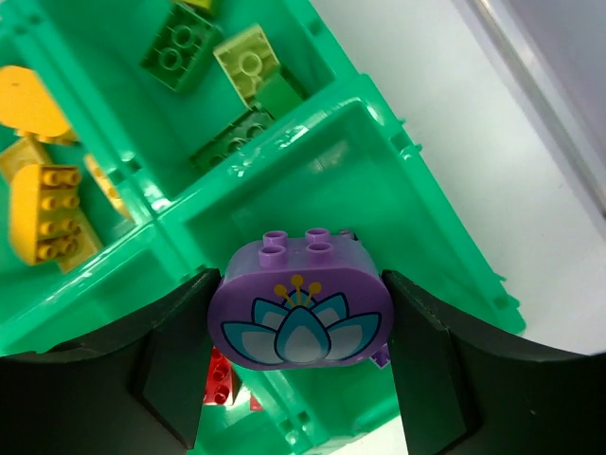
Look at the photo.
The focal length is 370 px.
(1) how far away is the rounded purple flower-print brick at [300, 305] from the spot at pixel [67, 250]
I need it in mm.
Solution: Around 210 mm
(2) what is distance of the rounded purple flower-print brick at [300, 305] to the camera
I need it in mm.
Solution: Around 118 mm
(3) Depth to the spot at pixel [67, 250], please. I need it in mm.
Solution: Around 254 mm
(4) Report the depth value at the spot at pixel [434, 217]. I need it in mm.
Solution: Around 174 mm
